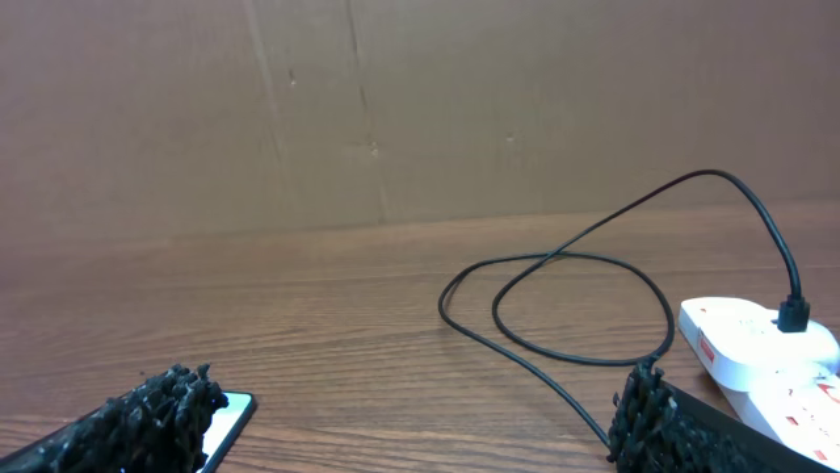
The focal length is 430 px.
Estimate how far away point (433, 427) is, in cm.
31.0
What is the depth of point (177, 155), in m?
0.666
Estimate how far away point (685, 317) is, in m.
0.348
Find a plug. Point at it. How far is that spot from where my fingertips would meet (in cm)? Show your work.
Where the fingertips would meet: at (415, 391), depth ≈ 9.5 cm
Plug: at (794, 309), depth ≈ 26.0 cm
Ahead = object depth - fingertip depth = 26.0 - 9.5 = 16.5 cm
Right of the fingertips ≈ 23.4 cm
Down from the fingertips ≈ 1.1 cm
Total distance = √(ahead² + right² + down²) = √(16.5² + 23.4² + 1.1²) = 28.7 cm
